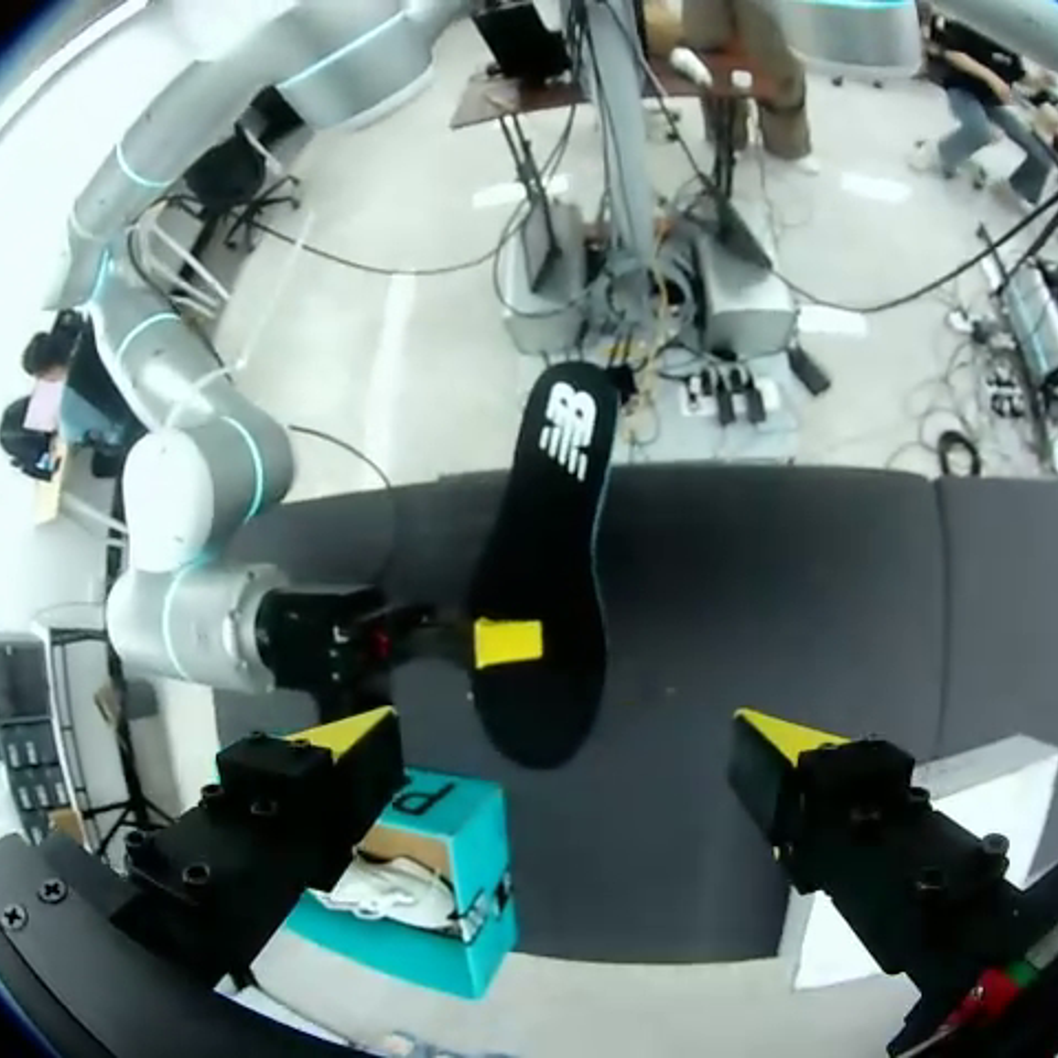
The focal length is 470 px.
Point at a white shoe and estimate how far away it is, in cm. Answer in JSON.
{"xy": [400, 891], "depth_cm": 47.1}
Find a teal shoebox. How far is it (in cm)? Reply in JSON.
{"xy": [444, 821], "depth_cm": 42.2}
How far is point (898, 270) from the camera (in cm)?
120.8
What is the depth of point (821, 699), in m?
0.475
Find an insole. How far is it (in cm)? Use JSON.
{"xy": [536, 706], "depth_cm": 28.1}
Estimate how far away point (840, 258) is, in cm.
126.1
